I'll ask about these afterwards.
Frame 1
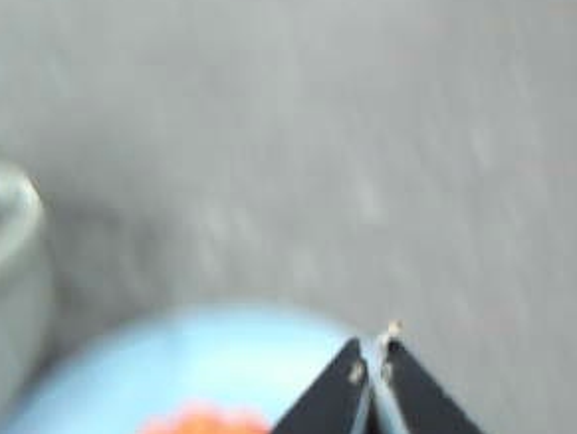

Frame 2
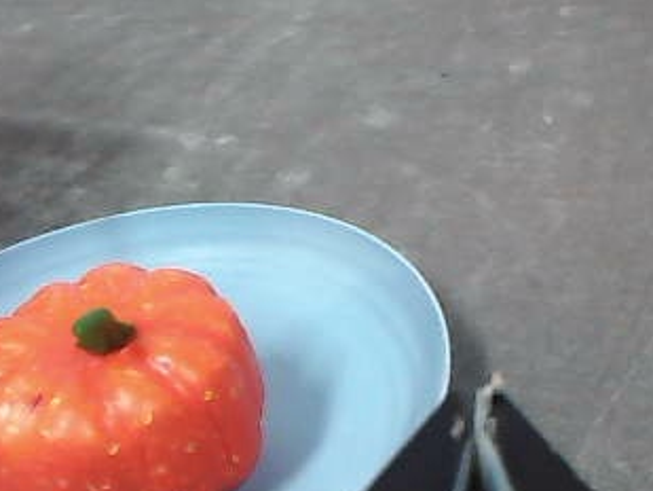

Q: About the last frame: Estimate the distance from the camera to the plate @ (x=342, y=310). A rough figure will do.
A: roughly 34 cm
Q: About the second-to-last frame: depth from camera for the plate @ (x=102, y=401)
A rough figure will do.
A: roughly 42 cm
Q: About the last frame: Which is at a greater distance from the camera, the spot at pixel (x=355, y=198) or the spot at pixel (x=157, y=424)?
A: the spot at pixel (x=355, y=198)
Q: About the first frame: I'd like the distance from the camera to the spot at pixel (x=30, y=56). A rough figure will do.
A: roughly 74 cm
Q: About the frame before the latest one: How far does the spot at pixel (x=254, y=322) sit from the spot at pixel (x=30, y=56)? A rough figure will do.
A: roughly 40 cm
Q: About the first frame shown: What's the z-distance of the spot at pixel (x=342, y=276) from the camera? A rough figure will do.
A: roughly 48 cm
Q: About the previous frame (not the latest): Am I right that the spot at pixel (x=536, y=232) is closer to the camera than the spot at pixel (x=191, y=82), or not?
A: yes
